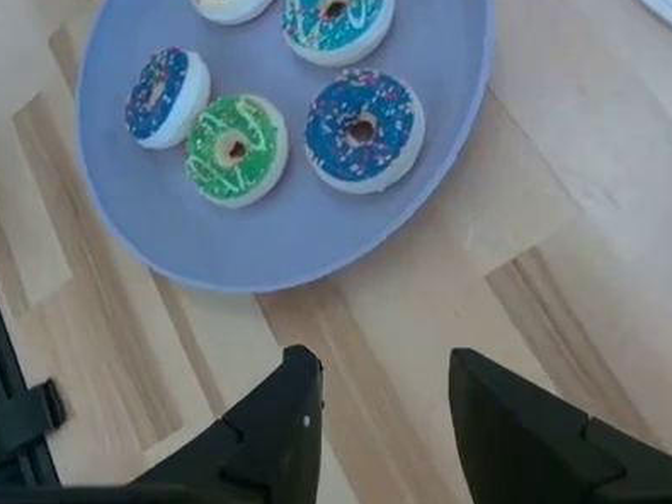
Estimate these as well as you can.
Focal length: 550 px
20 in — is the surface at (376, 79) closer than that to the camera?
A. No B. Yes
B
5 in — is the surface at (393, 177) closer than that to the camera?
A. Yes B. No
B
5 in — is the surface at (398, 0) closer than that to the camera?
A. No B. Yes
A
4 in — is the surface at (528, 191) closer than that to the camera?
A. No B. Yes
A
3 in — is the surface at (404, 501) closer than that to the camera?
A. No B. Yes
A
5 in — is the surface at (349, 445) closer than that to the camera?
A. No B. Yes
A
